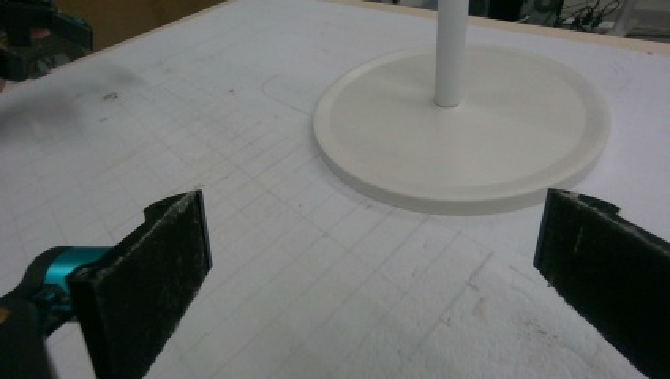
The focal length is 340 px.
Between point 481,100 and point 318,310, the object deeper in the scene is point 481,100.
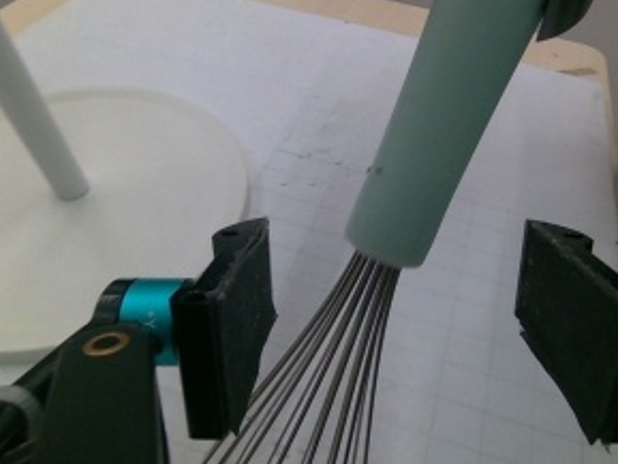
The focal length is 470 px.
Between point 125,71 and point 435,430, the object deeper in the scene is point 125,71.
